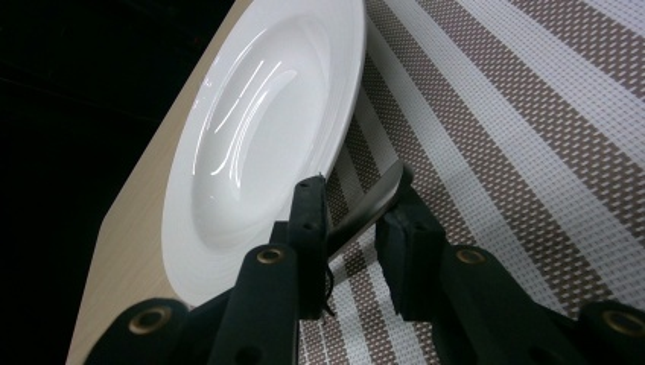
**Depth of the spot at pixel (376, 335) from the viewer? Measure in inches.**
5 in

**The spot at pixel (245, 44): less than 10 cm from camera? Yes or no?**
No

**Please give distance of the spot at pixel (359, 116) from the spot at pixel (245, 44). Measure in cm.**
13 cm

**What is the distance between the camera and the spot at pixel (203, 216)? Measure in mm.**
235 mm

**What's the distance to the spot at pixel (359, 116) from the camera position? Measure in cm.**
17 cm

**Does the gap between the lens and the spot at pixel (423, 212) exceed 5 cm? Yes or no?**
Yes

